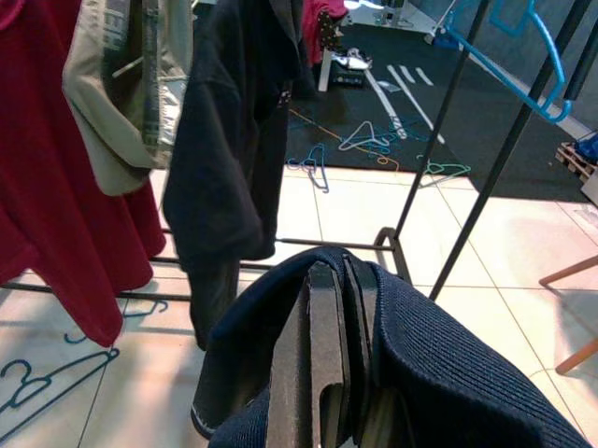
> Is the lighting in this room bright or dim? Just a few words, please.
Fairly bright, with some shadows
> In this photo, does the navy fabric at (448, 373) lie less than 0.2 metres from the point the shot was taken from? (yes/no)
yes
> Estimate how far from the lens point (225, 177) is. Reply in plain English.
Seen from the camera, point (225, 177) lies at a depth of 0.401 metres.
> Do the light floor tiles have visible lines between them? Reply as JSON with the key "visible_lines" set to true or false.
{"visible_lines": true}
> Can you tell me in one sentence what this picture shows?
A gripper holds a dark piece of fabric near a rack of hanging clothes, with hangers scattered on the floor around it.
